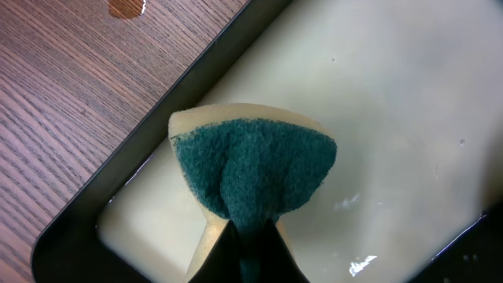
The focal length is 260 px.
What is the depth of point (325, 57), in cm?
14.0
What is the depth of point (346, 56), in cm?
14.0
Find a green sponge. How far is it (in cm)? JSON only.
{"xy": [255, 160], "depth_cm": 8.4}
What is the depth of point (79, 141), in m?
0.148
